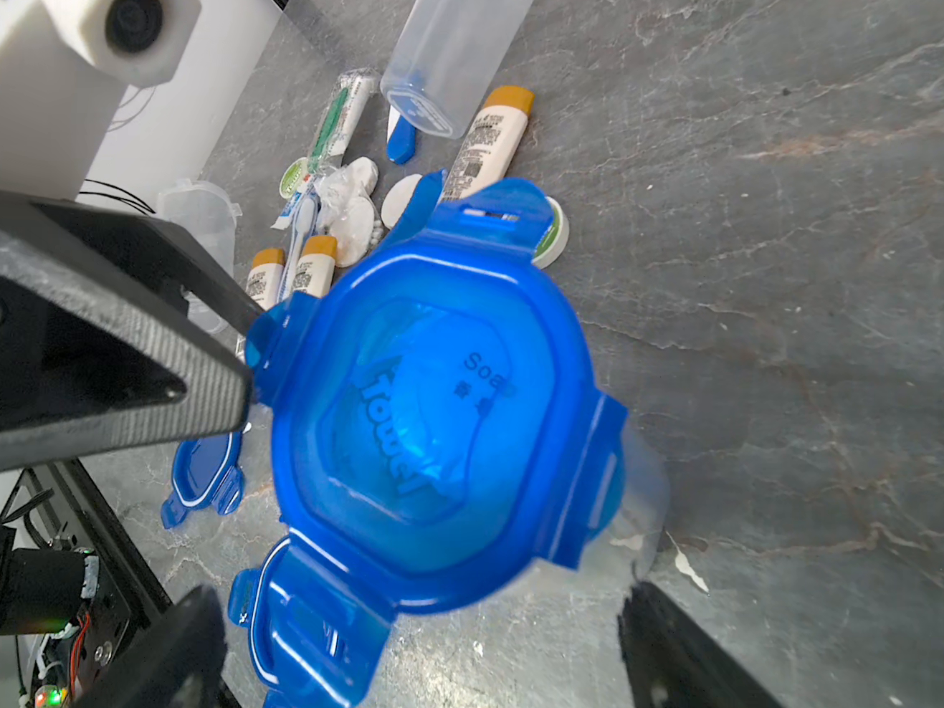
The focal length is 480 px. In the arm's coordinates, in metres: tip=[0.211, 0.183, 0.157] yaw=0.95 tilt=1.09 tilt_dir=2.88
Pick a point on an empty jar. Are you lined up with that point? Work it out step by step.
Empty jar: at (463, 16)
Where the gripper would land if it went straight down: (439, 609)
Gap right in the picture ≈ -0.030 m, after correcting for the viewing angle (in raw pixels, the point is right of the landing spot)
Gap up in the picture ≈ 0.355 m
Picture right, in the arm's axes = (cos(yaw), sin(yaw)) = (cos(0.95), sin(0.95)) = (0.582, 0.813)
Picture up, in the arm's axes = (-sin(yaw), cos(yaw)) = (-0.813, 0.582)
Move = gap right × picture right + gap up × picture up = -0.030 × (0.582, 0.813) + 0.355 × (-0.813, 0.582) = (-0.306, 0.182) m
New position = tip + move = (0.211, 0.183) + (-0.306, 0.182) = (-0.095, 0.365) m
Distance to move = √((-0.306)² + 0.182²) = 0.356 m
Lined up (within 0.02 m)? 0.356 ≥ 0.02, so no
